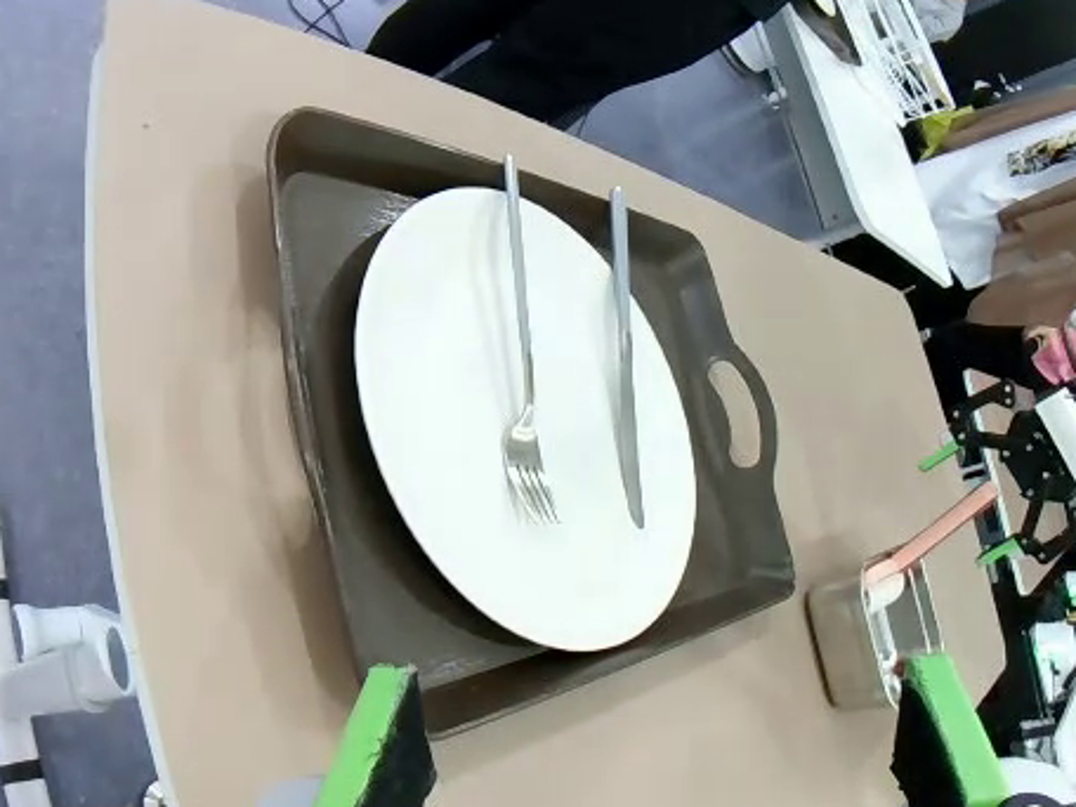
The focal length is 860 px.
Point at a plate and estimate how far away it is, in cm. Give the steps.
Location: (449, 409)
Opposite edges: (435, 197), (614, 644)
Apparent size = sqrt((614 - 435)^2 + (644 - 197)^2) = 482 px
True size: about 24.7 cm
Distance = focal length * true size / apparent size = 860 * 24.7 / 482 = 44.1 cm
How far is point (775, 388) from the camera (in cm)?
75.0
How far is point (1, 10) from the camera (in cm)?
97.2
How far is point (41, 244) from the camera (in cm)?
101.4
